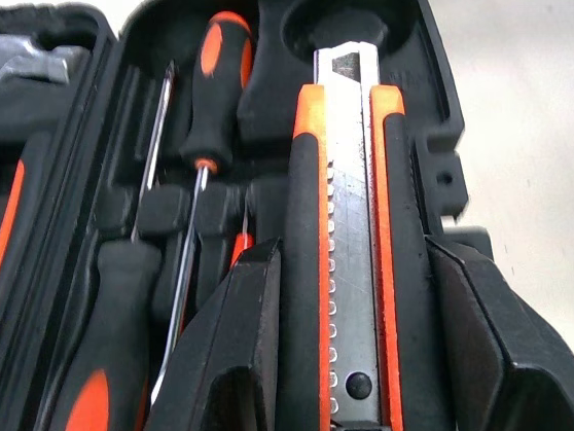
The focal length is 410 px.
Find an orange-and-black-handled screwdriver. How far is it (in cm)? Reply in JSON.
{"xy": [97, 423], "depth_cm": 11.4}
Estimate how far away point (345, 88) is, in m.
0.119
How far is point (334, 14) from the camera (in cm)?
18.9
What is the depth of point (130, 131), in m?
0.170
